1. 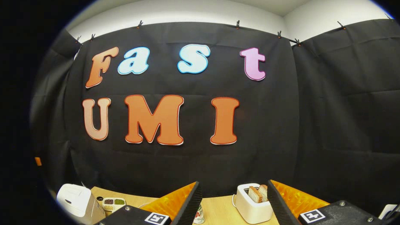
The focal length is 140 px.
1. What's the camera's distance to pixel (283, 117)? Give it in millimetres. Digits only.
904
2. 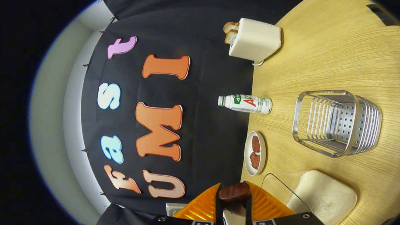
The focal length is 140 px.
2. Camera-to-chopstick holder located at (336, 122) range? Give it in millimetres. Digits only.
163
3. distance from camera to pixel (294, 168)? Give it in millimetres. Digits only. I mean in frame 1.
898
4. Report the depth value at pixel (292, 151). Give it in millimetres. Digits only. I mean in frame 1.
901
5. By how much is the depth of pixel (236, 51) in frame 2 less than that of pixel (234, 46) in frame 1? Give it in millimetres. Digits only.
369
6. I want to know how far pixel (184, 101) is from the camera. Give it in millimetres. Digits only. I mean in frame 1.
814
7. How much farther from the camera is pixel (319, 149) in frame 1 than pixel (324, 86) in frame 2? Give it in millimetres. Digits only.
512
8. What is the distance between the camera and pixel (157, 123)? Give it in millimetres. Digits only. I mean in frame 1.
778
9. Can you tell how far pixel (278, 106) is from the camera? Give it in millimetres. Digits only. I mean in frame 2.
438
